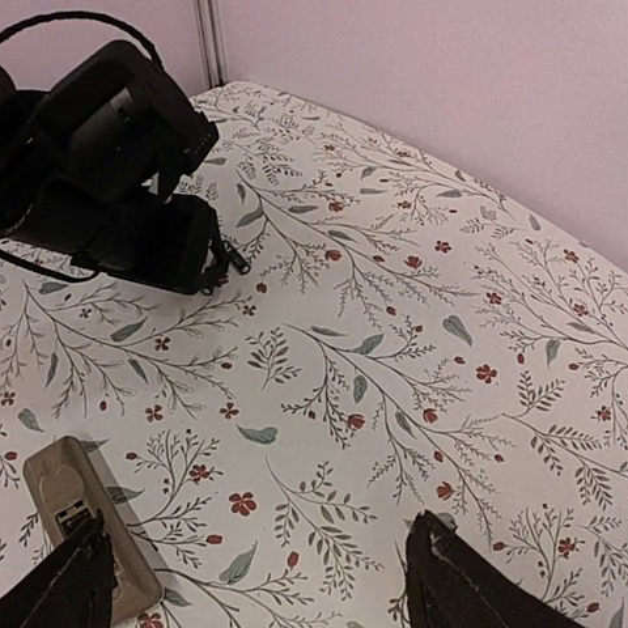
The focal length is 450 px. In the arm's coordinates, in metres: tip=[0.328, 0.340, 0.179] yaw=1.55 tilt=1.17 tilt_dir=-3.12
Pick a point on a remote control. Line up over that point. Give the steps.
Remote control: at (64, 491)
Where the gripper would land: (285, 598)
Offset right in the picture ~ -0.136 m
Offset up in the picture ~ 0.061 m
Picture right, in the arm's axes = (cos(yaw), sin(yaw)) = (cos(1.55), sin(1.55)) = (0.021, 1.000)
Picture up, in the arm's axes = (-sin(yaw), cos(yaw)) = (-1.000, 0.021)
Move = offset right * picture right + offset up * picture up = -0.136 * (0.021, 1.000) + 0.061 * (-1.000, 0.021) = (-0.064, -0.135) m
Goal = tip + move = (0.328, 0.340) + (-0.064, -0.135) = (0.264, 0.205) m
Distance to move = sqrt((-0.064)**2 + (-0.135)**2) = 0.149 m
Already lined up (within 0.02 m)? 0.149 >= 0.02, so no
